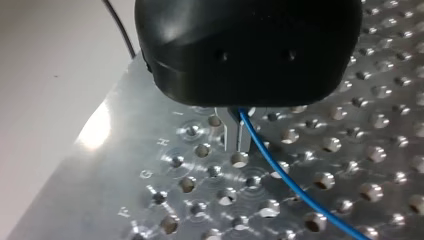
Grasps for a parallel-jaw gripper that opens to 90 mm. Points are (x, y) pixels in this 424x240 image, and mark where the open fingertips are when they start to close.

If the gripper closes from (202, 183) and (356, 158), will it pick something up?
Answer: No

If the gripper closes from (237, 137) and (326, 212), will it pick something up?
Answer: Yes

